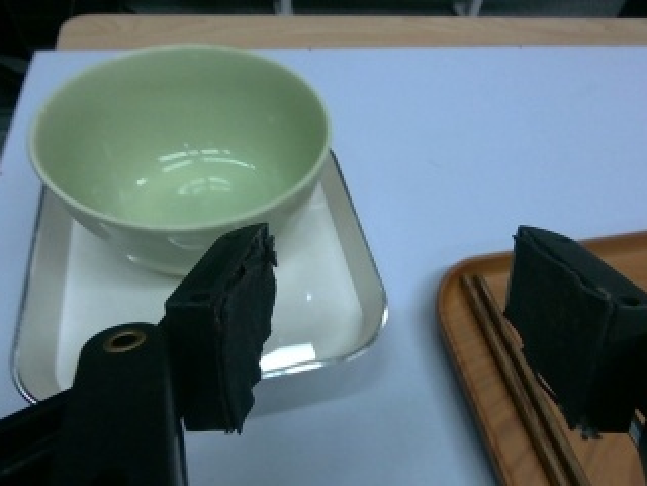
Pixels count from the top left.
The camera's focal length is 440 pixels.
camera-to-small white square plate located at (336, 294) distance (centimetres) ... 21.6
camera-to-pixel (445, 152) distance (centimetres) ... 28.9
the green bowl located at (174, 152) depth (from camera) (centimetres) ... 24.0
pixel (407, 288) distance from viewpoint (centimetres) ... 22.2
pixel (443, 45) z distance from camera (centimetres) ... 41.3
